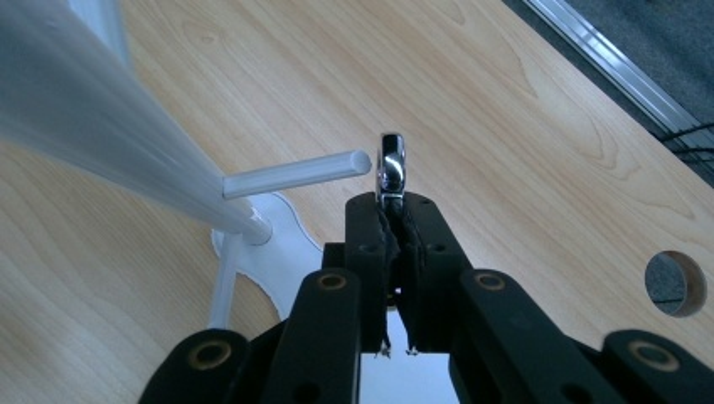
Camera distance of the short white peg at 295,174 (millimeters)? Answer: 107 mm.
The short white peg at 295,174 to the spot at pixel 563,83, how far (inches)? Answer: 11 in.
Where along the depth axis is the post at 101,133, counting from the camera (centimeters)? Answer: 6 cm.
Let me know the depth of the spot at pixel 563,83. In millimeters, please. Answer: 297 mm.
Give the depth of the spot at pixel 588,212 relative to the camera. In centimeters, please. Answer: 28 cm.
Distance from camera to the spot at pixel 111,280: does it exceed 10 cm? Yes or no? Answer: Yes.
